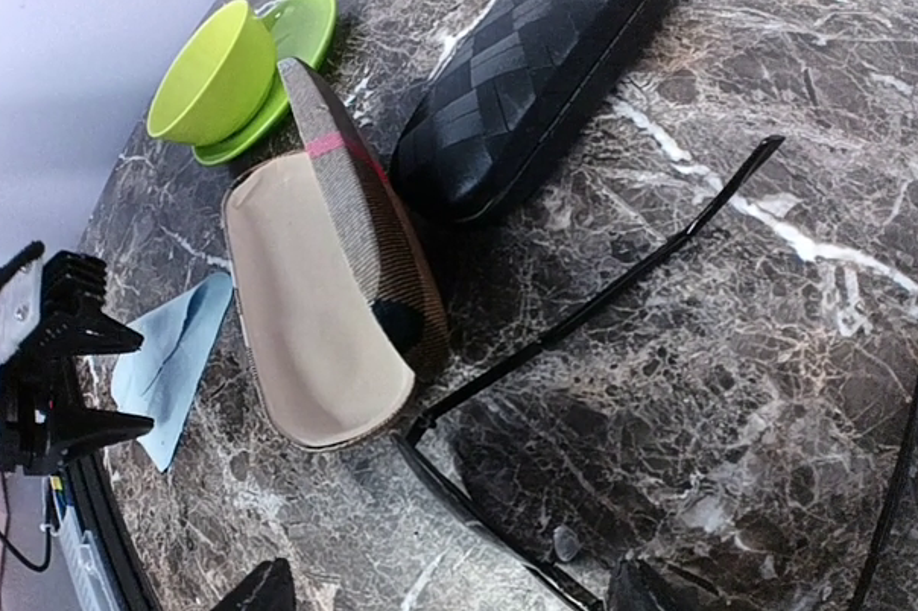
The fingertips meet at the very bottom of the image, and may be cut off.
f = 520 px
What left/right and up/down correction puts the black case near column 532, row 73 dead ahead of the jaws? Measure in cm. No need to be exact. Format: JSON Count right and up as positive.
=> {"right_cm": 3, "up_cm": 9}
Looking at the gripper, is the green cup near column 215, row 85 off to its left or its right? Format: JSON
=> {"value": "left"}
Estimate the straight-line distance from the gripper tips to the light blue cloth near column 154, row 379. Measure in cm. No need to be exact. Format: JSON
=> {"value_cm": 30}
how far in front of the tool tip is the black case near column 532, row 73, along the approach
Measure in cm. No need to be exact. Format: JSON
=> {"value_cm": 12}
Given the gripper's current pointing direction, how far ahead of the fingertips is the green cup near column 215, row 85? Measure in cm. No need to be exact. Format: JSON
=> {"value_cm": 24}
